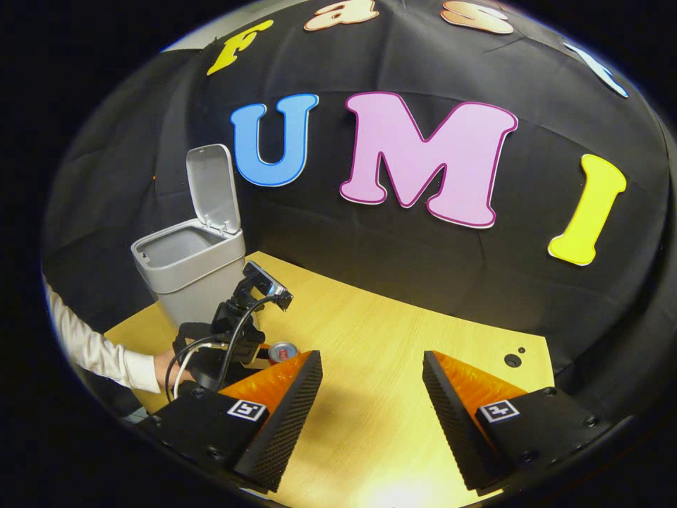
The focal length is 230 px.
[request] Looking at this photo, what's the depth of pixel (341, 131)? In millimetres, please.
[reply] about 454 millimetres
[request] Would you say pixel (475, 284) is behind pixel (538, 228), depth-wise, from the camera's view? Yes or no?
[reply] yes
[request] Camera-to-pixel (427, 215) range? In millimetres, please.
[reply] about 453 millimetres
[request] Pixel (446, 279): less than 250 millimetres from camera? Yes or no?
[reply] no
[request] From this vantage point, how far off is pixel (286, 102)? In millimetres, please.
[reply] about 480 millimetres
